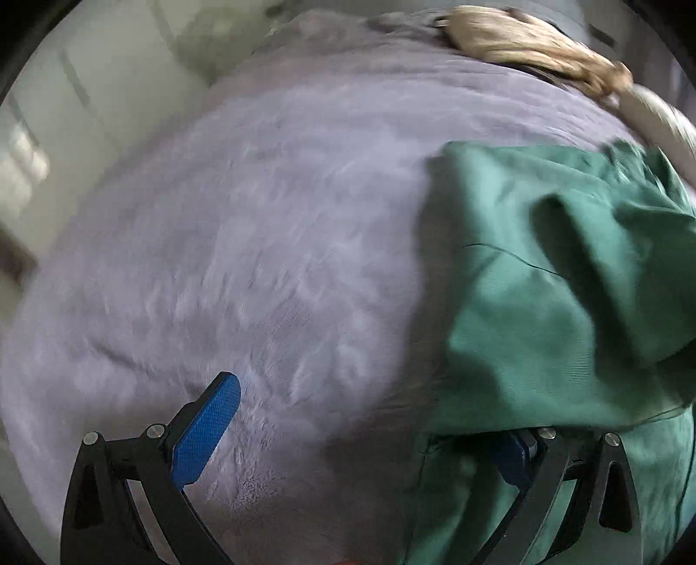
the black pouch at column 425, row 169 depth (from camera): no black pouch in view
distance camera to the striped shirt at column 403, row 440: not found
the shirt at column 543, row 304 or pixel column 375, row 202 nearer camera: the shirt at column 543, row 304
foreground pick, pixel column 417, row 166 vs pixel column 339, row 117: pixel column 417, row 166
